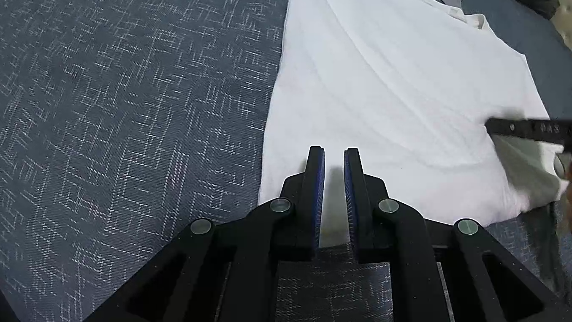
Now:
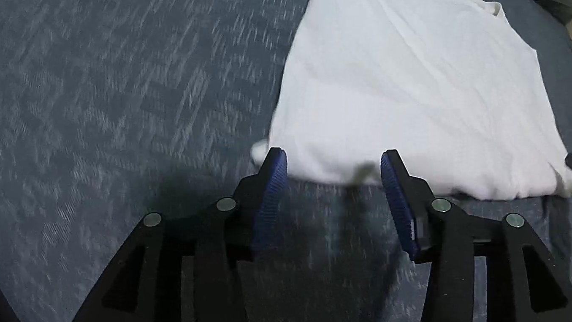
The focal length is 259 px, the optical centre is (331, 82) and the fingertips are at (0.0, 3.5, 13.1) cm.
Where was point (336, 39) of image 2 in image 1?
[314, 95]
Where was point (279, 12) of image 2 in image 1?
[252, 73]
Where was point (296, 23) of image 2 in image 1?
[271, 83]
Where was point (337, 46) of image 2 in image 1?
[315, 102]
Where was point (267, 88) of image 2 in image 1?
[248, 158]
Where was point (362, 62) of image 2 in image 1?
[344, 115]
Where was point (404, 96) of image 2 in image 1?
[387, 144]
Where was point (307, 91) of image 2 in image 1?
[290, 156]
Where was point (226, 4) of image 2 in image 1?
[197, 71]
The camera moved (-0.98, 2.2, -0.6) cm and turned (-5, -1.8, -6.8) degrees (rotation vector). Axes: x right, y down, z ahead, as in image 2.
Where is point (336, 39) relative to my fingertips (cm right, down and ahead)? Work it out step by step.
Match in image 1: (314, 95)
Lens distortion: small
Corrected for the turn = (314, 95) rotated by (5, 1.8, 6.8) degrees = (322, 71)
Shift in y = 71 − 39 = 32 px
Pixels from centre = 71 − 82 = -11 px
Depth = (focal length × move down − pixels from centre × move ahead) / shift = (259 × 2.2 − (-11) × (-0.6)) / 32 = (569.8 − 6.6) / 32 = 563.2 / 32 = 17.6 cm
Right of the camera = (x − centre x) × depth / focal length = (336 − 331) × 17.6 / 259 = 0.3 cm
Down from the camera = (y − centre y) × depth / focal length = (39 − 82) × 17.6 / 259 = -2.9 cm
Offset = (right, down, depth) − fingertips = (0.3, -2.9, 17.6) − (0.0, 3.5, 13.1) = (0.3, -6.4, 4.5) cm
Is that point where the fingertips would close? no
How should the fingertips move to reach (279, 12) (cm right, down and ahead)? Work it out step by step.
Match in image 1: (252, 73)
Lens distortion: small
Corrected for the turn = (252, 73) rotated by (5, 1.8, 6.8) degrees = (263, 42)
Shift in y = 42 − 12 = 30 px
Pixels from centre = 42 − 82 = -40 px
Depth = (focal length × move down − pixels from centre × move ahead) / shift = (259 × 2.2 − (-40) × (-0.6)) / 30 = (569.8 − 24) / 30 = 545.8 / 30 = 18.2 cm
Right of the camera ≈ -3.8 cm
Down from the camera ≈ -5.1 cm
Offset = (right, down, depth) − fingertips = (-3.8, -5.1, 18.2) − (0.0, 3.5, 13.1) = (-3.8, -8.6, 5.1) cm
Is that point where the fingertips would close? no
